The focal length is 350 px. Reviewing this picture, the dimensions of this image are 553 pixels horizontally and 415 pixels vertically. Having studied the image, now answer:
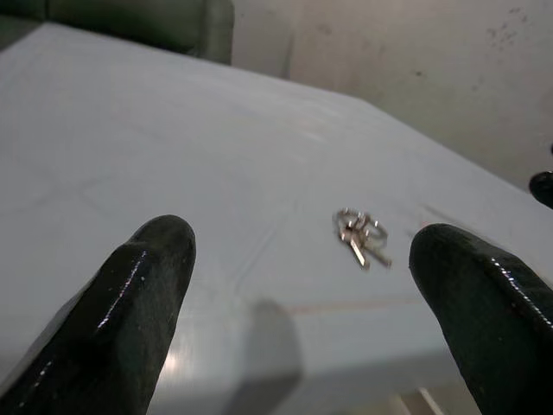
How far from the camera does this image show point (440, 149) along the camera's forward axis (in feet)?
2.396

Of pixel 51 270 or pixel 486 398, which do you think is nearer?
pixel 486 398

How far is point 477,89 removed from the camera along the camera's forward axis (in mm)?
893

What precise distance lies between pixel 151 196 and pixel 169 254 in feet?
0.512

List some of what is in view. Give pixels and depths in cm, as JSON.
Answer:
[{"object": "keys", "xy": [362, 236], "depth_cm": 26.1}]

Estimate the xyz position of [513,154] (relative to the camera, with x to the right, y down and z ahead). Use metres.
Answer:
(0.555, -0.130, 0.829)

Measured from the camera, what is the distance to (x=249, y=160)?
0.332 m

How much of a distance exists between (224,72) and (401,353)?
2.195 ft

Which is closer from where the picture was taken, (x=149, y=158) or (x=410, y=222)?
(x=149, y=158)

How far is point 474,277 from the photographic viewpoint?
0.246 feet

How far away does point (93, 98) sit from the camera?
358mm

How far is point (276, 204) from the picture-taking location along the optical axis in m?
0.266

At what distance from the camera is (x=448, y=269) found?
85mm

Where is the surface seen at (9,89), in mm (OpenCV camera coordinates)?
(-244, -108, 314)

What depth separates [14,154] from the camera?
0.726 ft

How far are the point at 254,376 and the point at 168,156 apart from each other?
0.201 meters

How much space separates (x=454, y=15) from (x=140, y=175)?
40.89 inches

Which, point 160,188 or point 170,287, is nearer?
point 170,287
